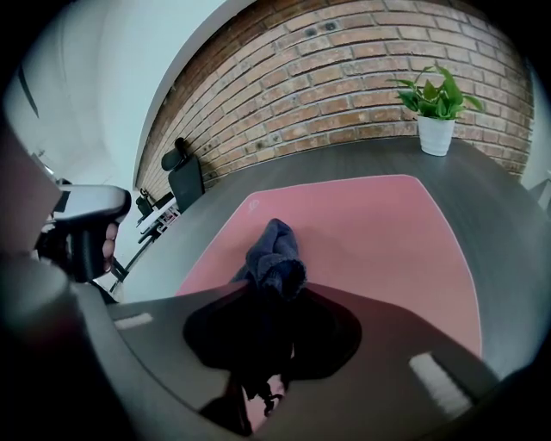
(1) Determine whether the spot at (207, 201) or the spot at (384, 299) is closer to the camera.
Solution: the spot at (384, 299)
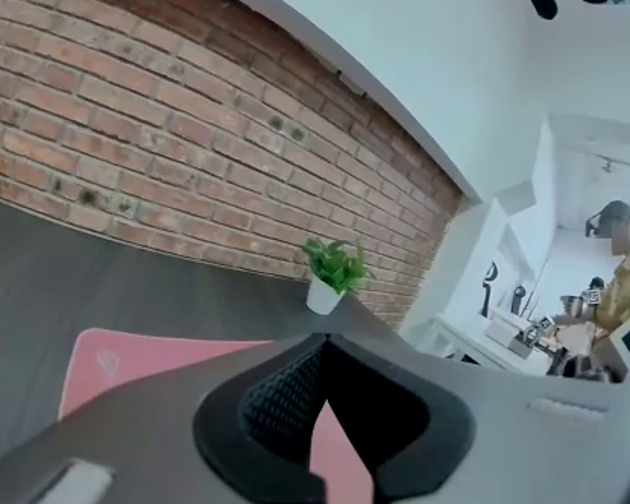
(2) Determine whether the spot at (448, 301) or the spot at (219, 245) is closer to the camera.
Solution: the spot at (219, 245)
